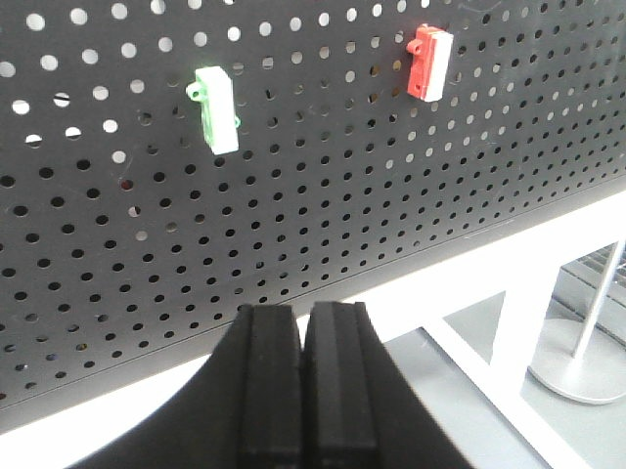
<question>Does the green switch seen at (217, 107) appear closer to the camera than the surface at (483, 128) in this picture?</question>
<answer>Yep</answer>
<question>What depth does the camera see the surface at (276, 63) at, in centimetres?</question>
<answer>It's roughly 24.1 centimetres from the lens.</answer>
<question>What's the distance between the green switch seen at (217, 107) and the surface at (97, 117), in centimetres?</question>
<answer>About 5.3 centimetres.</answer>
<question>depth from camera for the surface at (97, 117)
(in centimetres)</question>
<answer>Its depth is about 21.7 centimetres.</answer>
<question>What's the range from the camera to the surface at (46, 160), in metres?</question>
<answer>Maybe 0.217 metres.</answer>
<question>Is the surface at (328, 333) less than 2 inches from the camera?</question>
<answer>Nope</answer>
